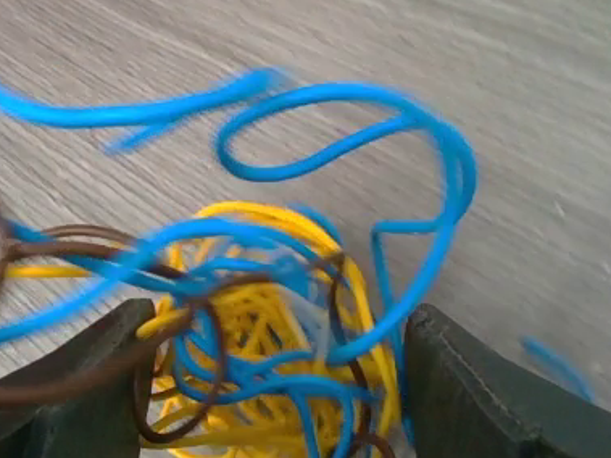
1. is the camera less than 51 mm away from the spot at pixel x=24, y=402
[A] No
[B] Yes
A
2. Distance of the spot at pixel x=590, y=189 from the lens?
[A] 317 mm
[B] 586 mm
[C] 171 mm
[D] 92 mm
C
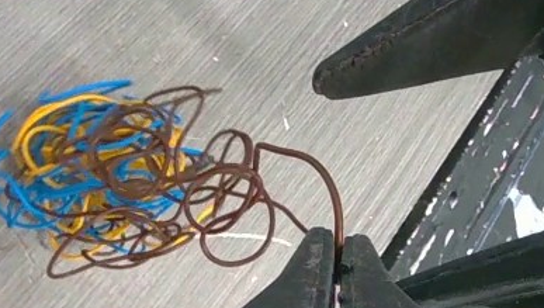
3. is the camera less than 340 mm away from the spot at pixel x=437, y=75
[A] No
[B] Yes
B
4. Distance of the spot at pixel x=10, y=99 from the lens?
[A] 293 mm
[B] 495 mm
A
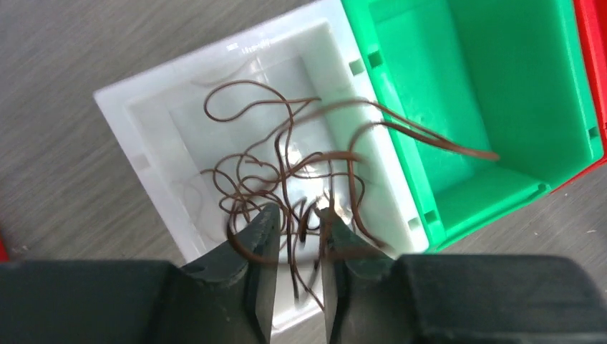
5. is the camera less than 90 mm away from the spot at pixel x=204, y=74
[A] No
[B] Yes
A
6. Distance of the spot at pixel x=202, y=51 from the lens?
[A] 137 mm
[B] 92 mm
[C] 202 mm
A
